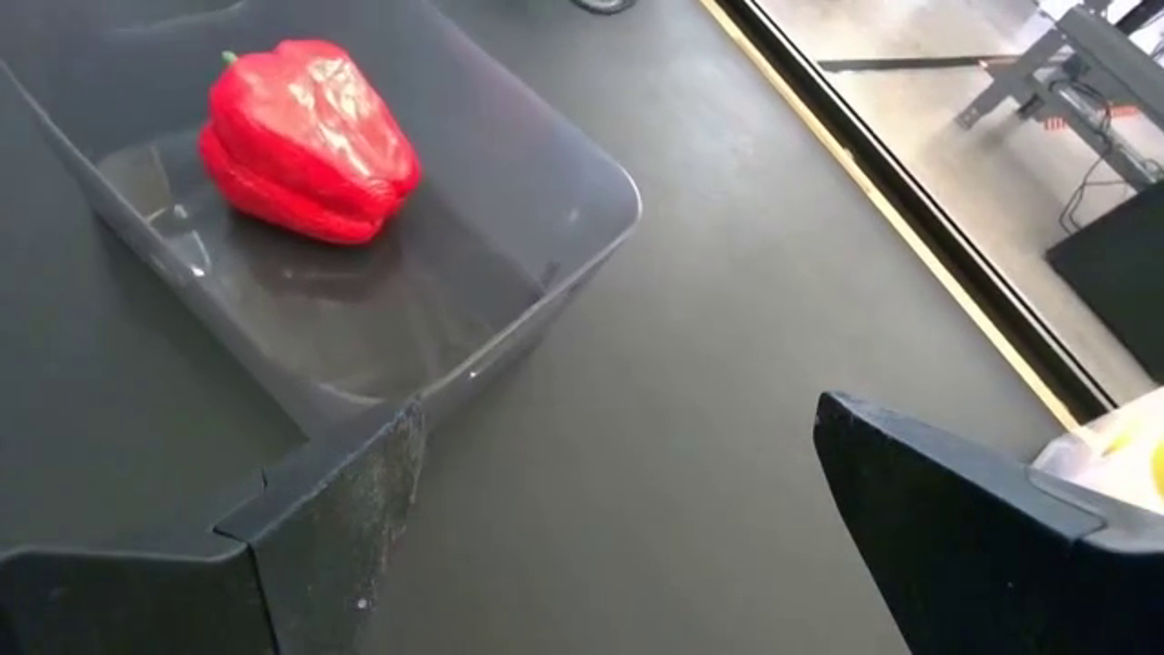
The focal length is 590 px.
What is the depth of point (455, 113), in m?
0.28
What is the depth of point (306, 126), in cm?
22.0
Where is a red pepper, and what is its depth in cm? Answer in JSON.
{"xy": [310, 155], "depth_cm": 21.9}
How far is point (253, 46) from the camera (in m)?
0.28
